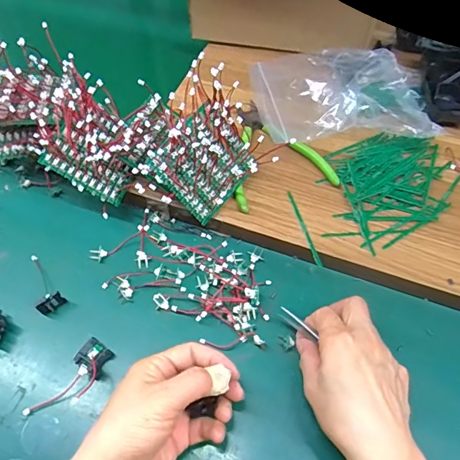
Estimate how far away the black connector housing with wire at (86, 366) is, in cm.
35.5
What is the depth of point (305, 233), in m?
0.409
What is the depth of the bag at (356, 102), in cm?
47.5
